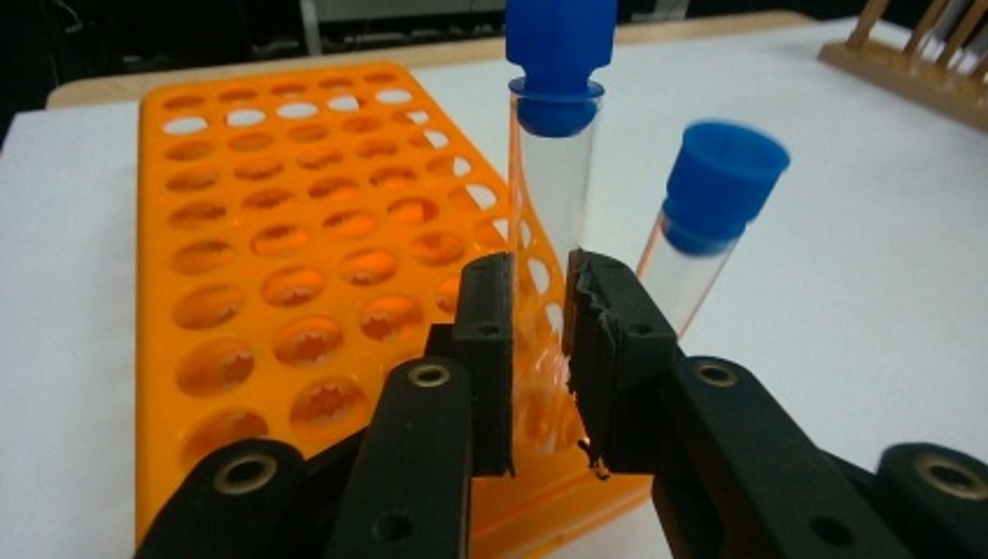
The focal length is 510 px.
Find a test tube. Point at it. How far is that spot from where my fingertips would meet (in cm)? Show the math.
Where the fingertips would meet: pixel (537, 314), depth ≈ 11.4 cm
Test tube: pixel (732, 161), depth ≈ 7.8 cm
Ahead = object depth − fingertip depth = 7.8 − 11.4 = -3.6 cm
Right of the fingertips ≈ 2.7 cm
Down from the fingertips ≈ -2.6 cm
Distance = √(ahead² + right² + down²) = √((-3.6)² + 2.7² + (-2.6)²) = 5.2 cm
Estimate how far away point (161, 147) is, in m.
0.197
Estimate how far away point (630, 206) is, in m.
0.276
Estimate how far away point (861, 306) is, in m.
0.231
